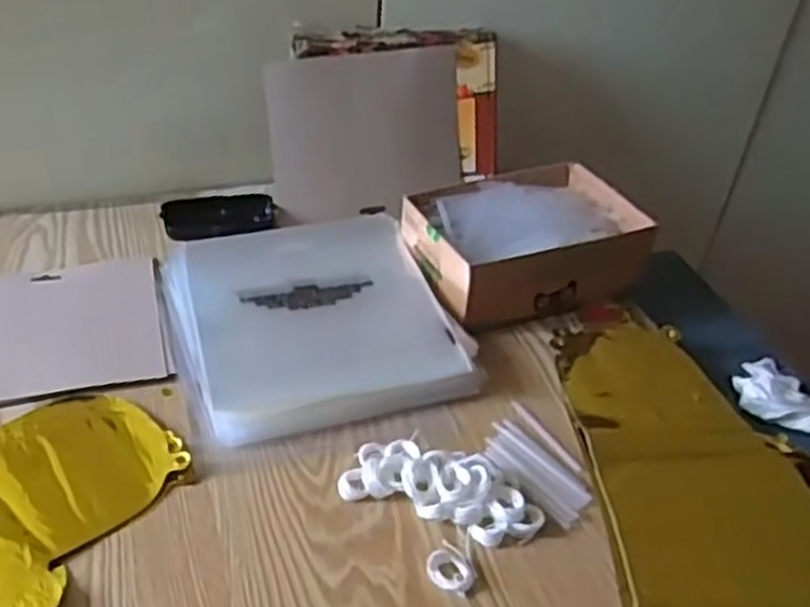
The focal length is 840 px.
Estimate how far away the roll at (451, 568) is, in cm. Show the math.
Opposite edges: (430, 553), (472, 587)
Real span ≈ 3.4 cm
Apparent span = √((472 - 430)² + (587 - 553)²) = 54 px
Distance = focal length · real span / apparent span = 840 · 3.4 / 54 = 52.9 cm
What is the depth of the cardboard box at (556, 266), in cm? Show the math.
Opposite edges: (420, 268), (649, 217)
Real span ≈ 20.9 cm
Apparent span = √((649 - 420)² + (268 - 217)²) = 235 px
Distance = focal length · real span / apparent span = 840 · 20.9 / 235 = 74.7 cm
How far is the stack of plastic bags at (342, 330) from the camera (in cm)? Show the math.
Opposite edges: (201, 404), (475, 344)
Real span ≈ 23.8 cm
Apparent span = √((475 - 201)² + (404 - 344)²) = 280 px
Distance = focal length · real span / apparent span = 840 · 23.8 / 280 = 71.4 cm
